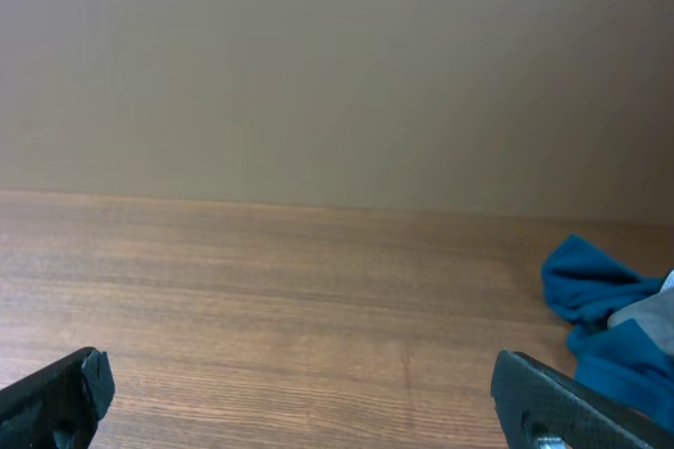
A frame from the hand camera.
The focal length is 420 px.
To reach the teal-blue cloth at pixel (x=627, y=370), the hand has to go right.
The forward offset of the teal-blue cloth at pixel (x=627, y=370) from the gripper's fingertips along the gripper's pointing direction is 17 cm.
